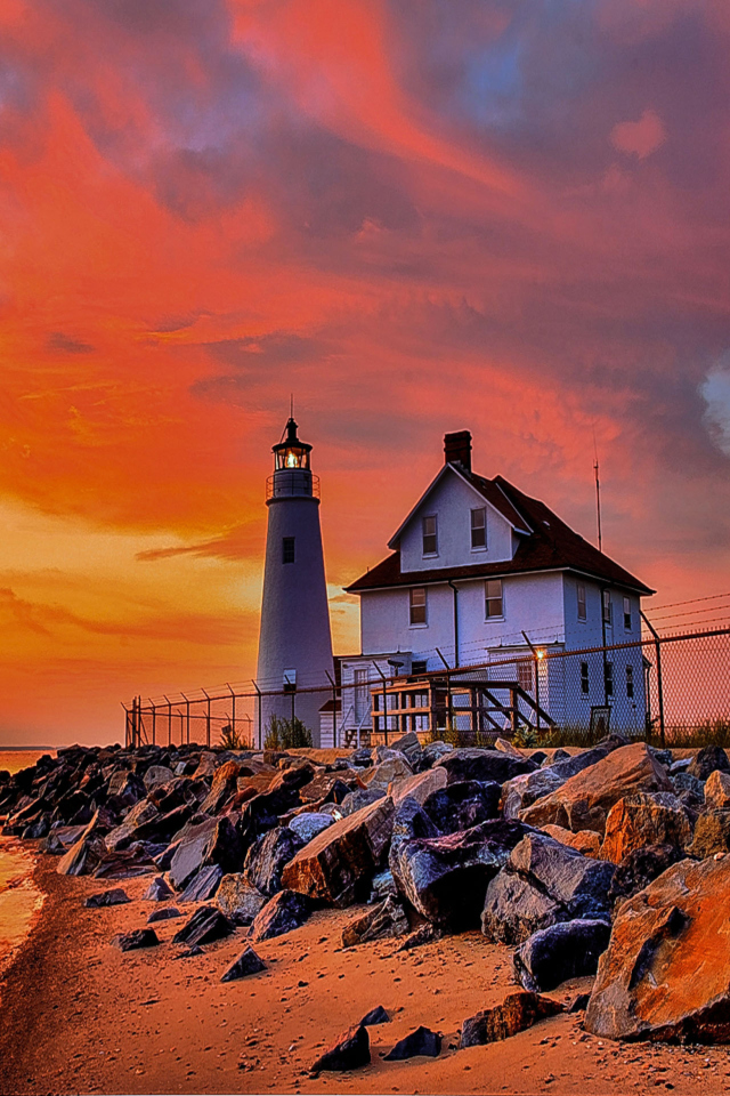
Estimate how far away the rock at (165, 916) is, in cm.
944.5
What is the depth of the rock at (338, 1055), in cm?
474.6
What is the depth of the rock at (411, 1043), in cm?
475.0
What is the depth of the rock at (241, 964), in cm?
693.8
